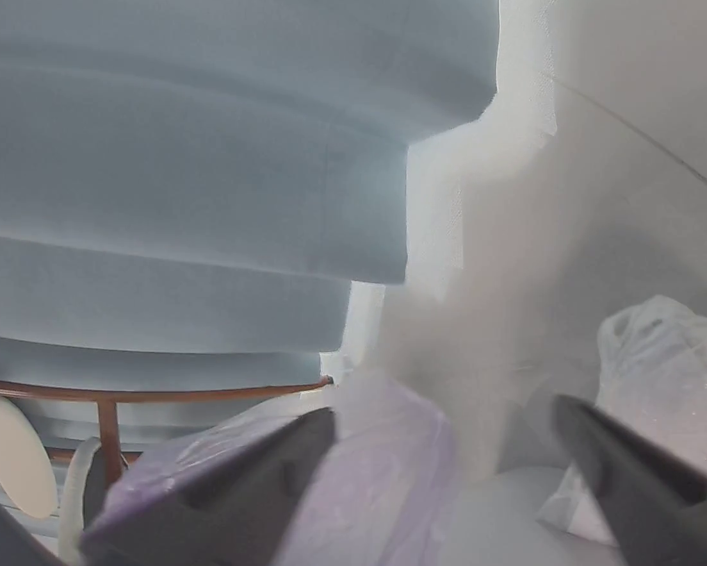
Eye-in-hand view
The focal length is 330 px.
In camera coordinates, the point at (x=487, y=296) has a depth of 10.4 inches.
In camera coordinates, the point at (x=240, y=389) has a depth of 21.6 inches.
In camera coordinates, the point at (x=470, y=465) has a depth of 10.8 inches.
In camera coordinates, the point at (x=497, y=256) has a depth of 10.0 inches.
